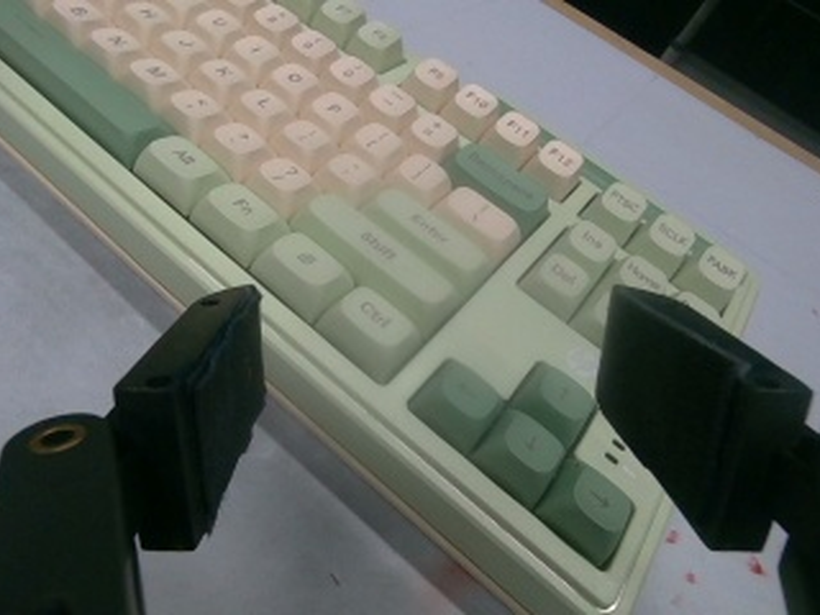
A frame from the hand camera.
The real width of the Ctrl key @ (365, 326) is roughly 2.1cm.
